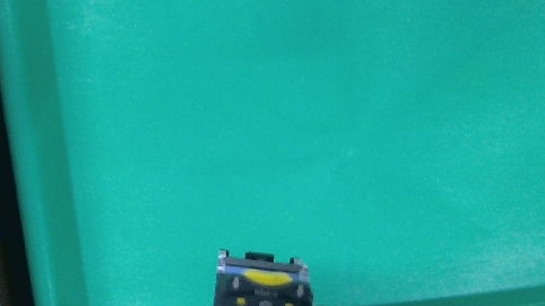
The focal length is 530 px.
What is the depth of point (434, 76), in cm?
27.8
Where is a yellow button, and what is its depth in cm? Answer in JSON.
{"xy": [259, 277], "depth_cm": 15.9}
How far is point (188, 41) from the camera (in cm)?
26.2
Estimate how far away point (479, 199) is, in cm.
29.5
